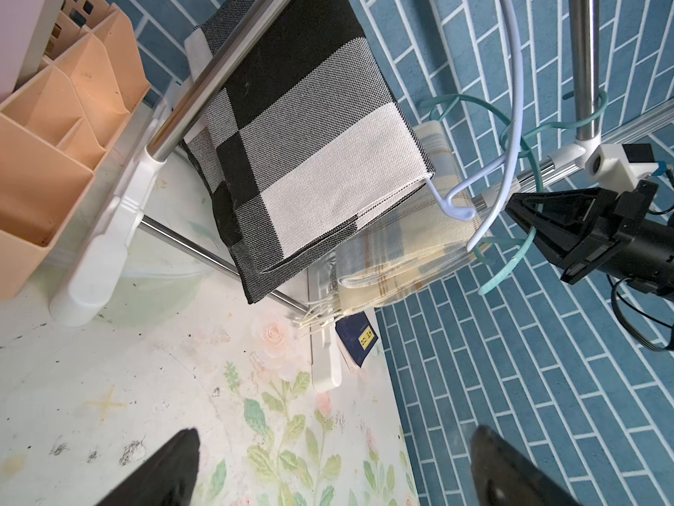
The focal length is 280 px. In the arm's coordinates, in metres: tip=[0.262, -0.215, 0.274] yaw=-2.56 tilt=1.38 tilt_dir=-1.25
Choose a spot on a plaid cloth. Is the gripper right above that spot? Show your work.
Plaid cloth: pixel (307, 155)
Where the gripper would land: (41, 505)
Offset right in the picture ≈ 0.003 m
Offset up in the picture ≈ 0.248 m
Picture right, in the arm's axes = (cos(yaw), sin(yaw)) = (cos(-2.56), sin(-2.56)) = (-0.836, -0.549)
Picture up, in the arm's axes = (-sin(yaw), cos(yaw)) = (0.549, -0.836)
Move = offset right × picture right + offset up × picture up = 0.003 × (-0.836, -0.549) + 0.248 × (0.549, -0.836) = (0.134, -0.209) m
Target = tip + move = (0.262, -0.215) + (0.134, -0.209) = (0.396, -0.424) m
Distance to move = √(0.134² + (-0.209)²) = 0.248 m
Lined up (within 0.02 m)? 0.248 ≥ 0.02, so no
